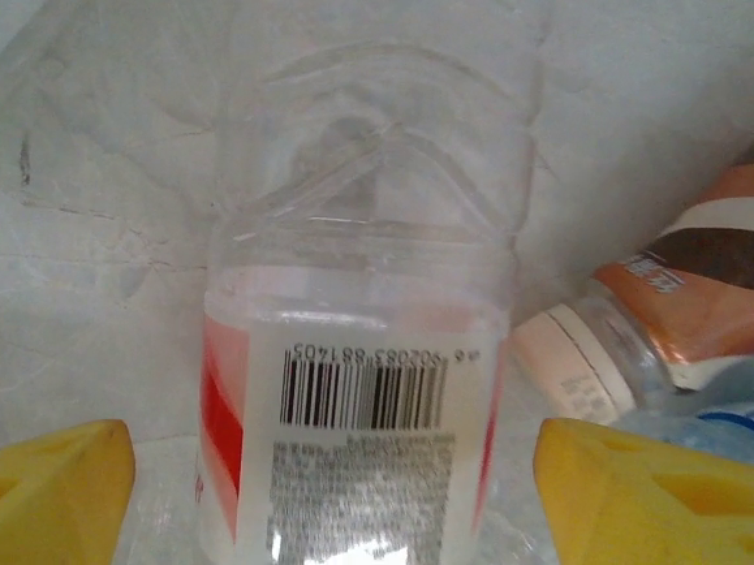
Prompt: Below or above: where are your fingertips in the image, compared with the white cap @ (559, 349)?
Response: below

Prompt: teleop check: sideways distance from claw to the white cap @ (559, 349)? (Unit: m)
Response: right by 0.056

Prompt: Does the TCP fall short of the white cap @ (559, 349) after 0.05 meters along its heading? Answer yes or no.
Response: no

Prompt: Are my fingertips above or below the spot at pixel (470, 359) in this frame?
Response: below

